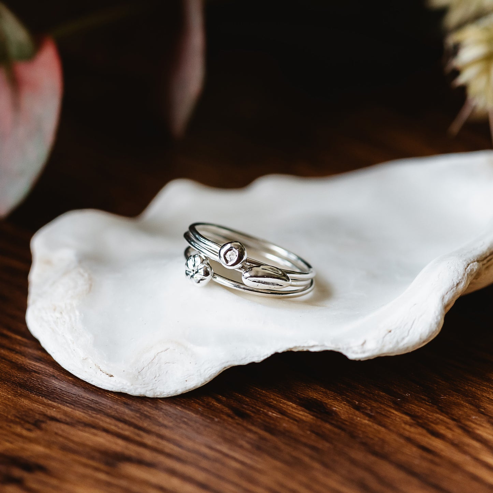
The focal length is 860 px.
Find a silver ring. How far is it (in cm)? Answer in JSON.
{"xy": [243, 264], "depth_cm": 13.3}
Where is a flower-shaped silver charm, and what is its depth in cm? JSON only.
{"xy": [198, 270], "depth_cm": 12.8}
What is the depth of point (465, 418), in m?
0.122
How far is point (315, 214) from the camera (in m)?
0.162
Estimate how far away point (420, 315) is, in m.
0.118
